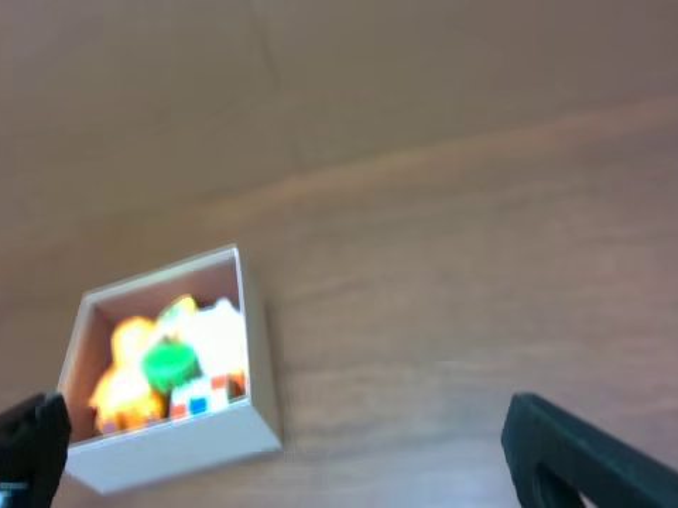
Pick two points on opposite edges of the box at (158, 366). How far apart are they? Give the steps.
True size: about 21.9 cm
Opposite edges: (135, 277), (186, 472)
Size in the image = sqrt((186 - 135)^2 + (472 - 277)^2) = 202 px
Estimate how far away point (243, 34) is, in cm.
60.2
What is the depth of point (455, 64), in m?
0.61
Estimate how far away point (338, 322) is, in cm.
51.2
